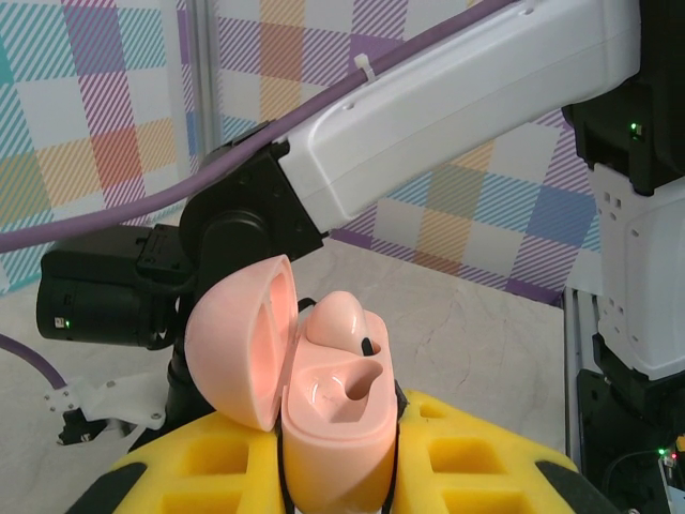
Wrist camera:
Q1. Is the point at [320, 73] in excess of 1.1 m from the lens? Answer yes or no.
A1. No

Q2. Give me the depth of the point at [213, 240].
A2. Around 0.200 m

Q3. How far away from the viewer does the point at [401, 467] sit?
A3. Around 0.063 m

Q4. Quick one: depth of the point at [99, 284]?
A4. Around 0.233 m

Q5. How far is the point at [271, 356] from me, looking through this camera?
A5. Around 0.079 m

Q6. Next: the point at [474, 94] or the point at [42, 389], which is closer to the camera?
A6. The point at [474, 94]

